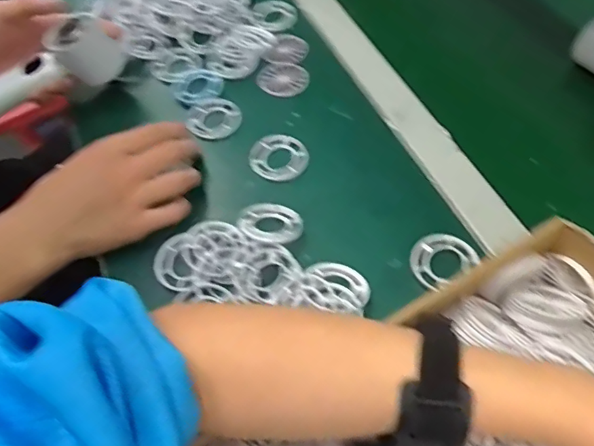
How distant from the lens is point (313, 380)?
0.27m

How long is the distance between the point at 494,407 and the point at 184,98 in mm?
445

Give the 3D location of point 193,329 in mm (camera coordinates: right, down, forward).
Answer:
(-56, 57, 289)

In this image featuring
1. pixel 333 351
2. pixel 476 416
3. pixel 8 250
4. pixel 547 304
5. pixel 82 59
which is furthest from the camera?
pixel 82 59

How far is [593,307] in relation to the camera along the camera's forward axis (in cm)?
35.4

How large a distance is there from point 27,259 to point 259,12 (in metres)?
0.41

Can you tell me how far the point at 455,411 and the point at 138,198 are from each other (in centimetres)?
30.6

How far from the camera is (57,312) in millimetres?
231

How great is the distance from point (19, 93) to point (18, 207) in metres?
0.15

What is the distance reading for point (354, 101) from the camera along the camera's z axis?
21.60 inches

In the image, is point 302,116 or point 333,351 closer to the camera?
point 333,351

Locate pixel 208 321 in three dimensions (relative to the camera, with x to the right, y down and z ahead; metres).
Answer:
(-0.048, 0.054, 0.294)

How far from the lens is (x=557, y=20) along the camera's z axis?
2.457ft

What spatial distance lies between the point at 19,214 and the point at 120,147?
0.09 m

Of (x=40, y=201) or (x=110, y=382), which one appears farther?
(x=40, y=201)

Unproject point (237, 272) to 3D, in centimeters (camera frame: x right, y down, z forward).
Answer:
(-4.7, 3.9, 42.2)

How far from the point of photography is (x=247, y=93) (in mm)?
566

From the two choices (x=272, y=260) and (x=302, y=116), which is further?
(x=302, y=116)

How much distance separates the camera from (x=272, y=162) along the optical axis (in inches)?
19.71

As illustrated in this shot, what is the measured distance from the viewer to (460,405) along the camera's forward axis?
9.92 inches

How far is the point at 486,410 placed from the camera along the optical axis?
0.824 feet

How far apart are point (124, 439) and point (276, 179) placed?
0.30 metres

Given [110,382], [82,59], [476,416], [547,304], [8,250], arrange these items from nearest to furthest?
[110,382]
[476,416]
[547,304]
[8,250]
[82,59]
